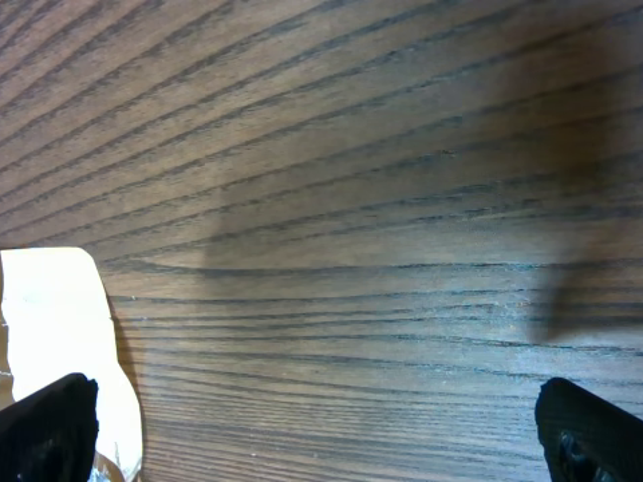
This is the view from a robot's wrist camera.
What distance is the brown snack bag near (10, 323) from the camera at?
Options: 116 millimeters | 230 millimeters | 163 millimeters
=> 163 millimeters
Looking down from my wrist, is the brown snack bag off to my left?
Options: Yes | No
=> Yes
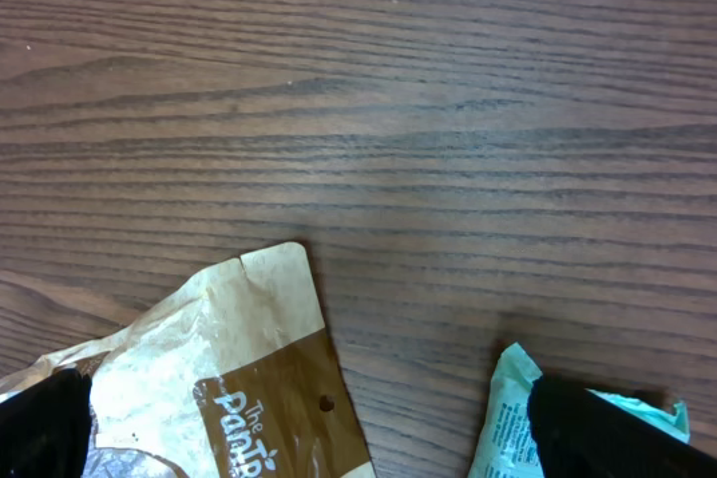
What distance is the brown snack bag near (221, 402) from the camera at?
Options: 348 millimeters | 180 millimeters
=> 180 millimeters
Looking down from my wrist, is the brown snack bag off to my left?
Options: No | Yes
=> Yes
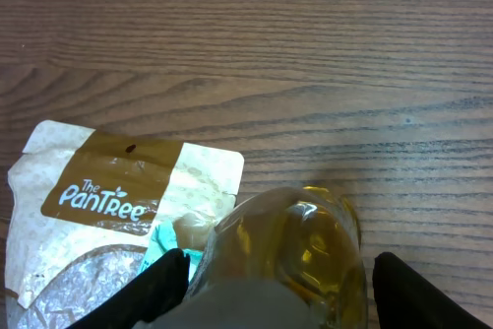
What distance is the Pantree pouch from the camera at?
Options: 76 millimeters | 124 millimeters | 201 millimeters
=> 201 millimeters
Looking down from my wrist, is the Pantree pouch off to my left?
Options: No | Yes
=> Yes
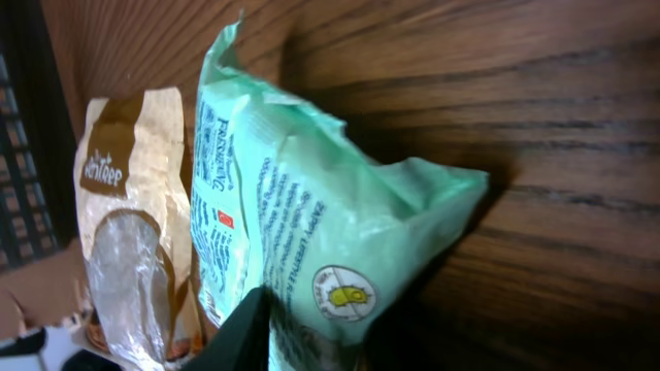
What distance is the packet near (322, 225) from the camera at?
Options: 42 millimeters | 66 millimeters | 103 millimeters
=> 66 millimeters
